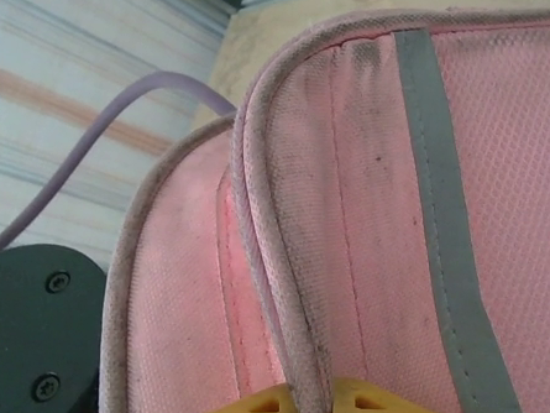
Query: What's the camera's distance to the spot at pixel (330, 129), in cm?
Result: 11 centimeters.
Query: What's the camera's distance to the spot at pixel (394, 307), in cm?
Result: 11 centimeters.
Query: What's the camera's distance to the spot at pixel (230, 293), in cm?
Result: 11 centimeters.
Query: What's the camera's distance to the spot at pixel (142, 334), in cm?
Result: 10 centimeters.
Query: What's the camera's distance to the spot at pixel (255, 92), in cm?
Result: 10 centimeters.
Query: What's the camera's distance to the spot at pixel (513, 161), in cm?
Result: 12 centimeters.
